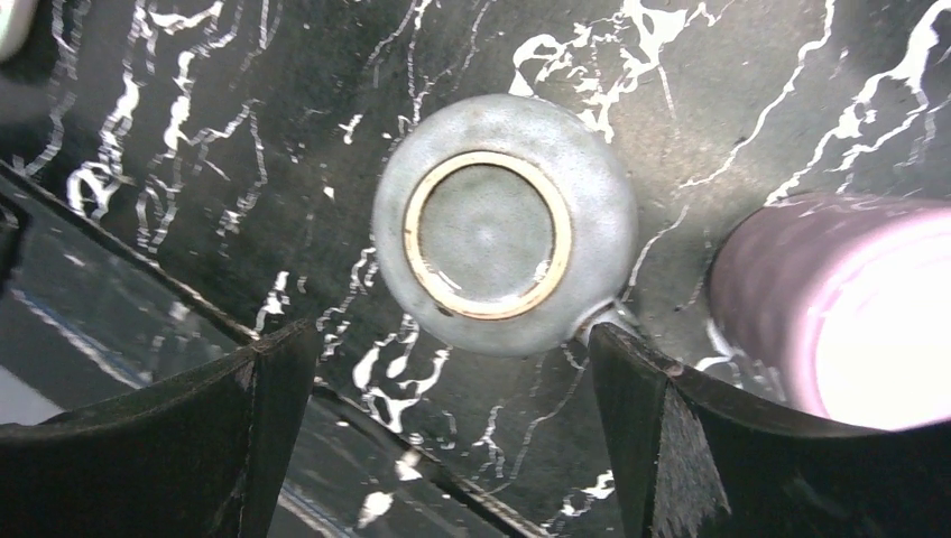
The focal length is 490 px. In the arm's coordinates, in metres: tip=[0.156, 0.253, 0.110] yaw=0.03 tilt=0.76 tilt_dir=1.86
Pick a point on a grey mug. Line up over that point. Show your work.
Grey mug: at (504, 223)
Where the gripper would land: (460, 322)
Gap right in the picture ≈ 0.015 m
Gap up in the picture ≈ 0.033 m
Picture right, in the arm's axes = (cos(yaw), sin(yaw)) = (cos(0.03), sin(0.03)) = (1.000, 0.030)
Picture up, in the arm's axes = (-sin(yaw), cos(yaw)) = (-0.030, 1.000)
Move = gap right × picture right + gap up × picture up = 0.015 × (1.000, 0.030) + 0.033 × (-0.030, 1.000) = (0.014, 0.033) m
Target = tip + move = (0.156, 0.253) + (0.014, 0.033) = (0.170, 0.286) m
Length of the move = √(0.014² + 0.033²) = 0.036 m
Already lined up (within 0.02 m)? 0.036 ≥ 0.02, so no
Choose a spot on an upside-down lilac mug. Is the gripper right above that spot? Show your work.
Upside-down lilac mug: at (829, 302)
Where the gripper would land: (460, 322)
Gap right in the picture ≈ 0.108 m
Gap up in the picture ≈ 0.011 m
Picture right, in the arm's axes = (cos(yaw), sin(yaw)) = (cos(0.03), sin(0.03)) = (1.000, 0.030)
Picture up, in the arm's axes = (-sin(yaw), cos(yaw)) = (-0.030, 1.000)
Move = gap right × picture right + gap up × picture up = 0.108 × (1.000, 0.030) + 0.011 × (-0.030, 1.000) = (0.108, 0.014) m
Target = tip + move = (0.156, 0.253) + (0.108, 0.014) = (0.264, 0.267) m
Length of the move = √(0.108² + 0.014²) = 0.109 m
Lined up (within 0.02 m)? 0.109 ≥ 0.02, so no
